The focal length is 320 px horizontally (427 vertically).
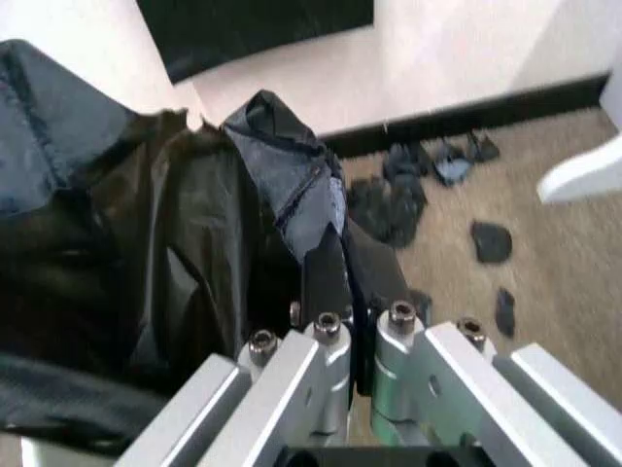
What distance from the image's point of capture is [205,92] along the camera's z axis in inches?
21.99

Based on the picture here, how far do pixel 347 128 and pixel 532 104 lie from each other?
353 mm

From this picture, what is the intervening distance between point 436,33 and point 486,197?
24.0cm

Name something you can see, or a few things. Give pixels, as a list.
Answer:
- crinkled bag (145, 252)

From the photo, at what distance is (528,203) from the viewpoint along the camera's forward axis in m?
0.55

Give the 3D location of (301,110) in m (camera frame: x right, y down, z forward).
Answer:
(-0.011, -0.176, 0.596)

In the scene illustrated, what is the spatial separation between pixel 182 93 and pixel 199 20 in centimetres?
13.7

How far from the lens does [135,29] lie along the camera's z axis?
47.5 cm

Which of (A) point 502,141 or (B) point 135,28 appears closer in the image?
(B) point 135,28

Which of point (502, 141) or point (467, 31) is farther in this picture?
point (502, 141)

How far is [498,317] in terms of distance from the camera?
0.48 metres

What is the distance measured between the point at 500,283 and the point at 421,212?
6.16 inches

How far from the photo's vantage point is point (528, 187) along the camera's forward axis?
565 mm

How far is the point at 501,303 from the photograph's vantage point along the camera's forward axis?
0.49 meters

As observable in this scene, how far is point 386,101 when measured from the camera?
0.59 metres

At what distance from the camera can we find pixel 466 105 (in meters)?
0.60

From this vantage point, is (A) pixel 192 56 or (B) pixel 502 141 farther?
(B) pixel 502 141

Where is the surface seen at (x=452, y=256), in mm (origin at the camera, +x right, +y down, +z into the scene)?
(251, 28, 544)
